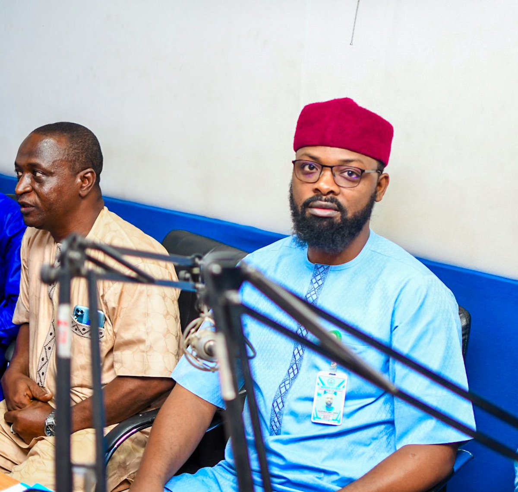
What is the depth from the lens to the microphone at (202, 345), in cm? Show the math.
Opposite edges: (205, 328), (205, 361)
True span across the view ~ 4.1 cm
Span in pixels = 361 - 328 = 33 px
Focal length ~ 610 px
Distance = focal length * true span / span in pixels = 610 * 4.1 / 33 = 75.8 cm
